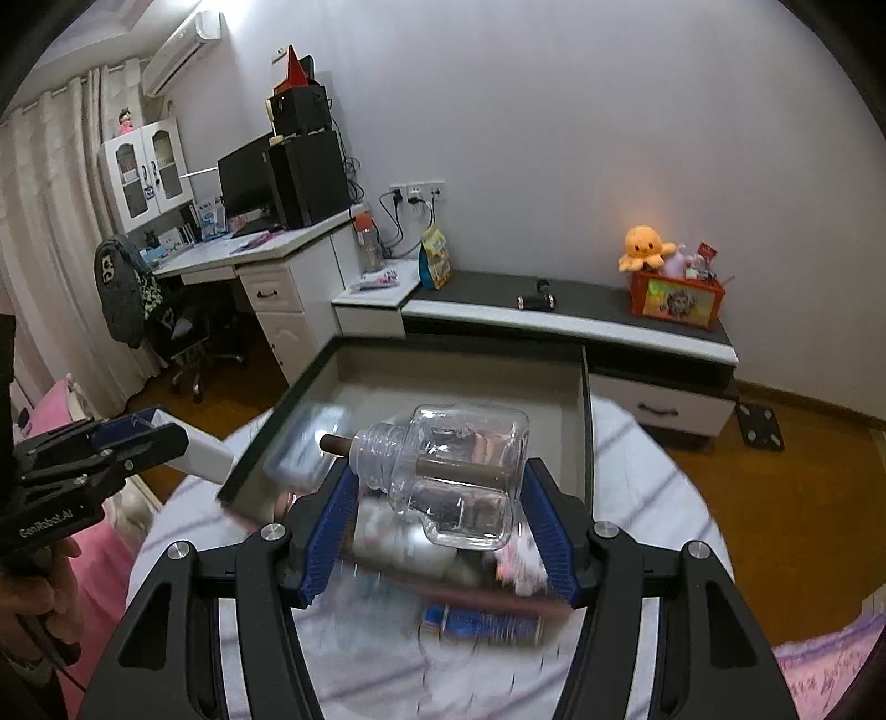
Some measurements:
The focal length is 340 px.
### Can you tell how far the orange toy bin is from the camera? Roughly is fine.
922 millimeters.

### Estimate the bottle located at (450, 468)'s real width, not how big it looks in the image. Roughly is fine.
58 millimeters.

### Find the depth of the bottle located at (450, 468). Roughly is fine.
105 millimeters.

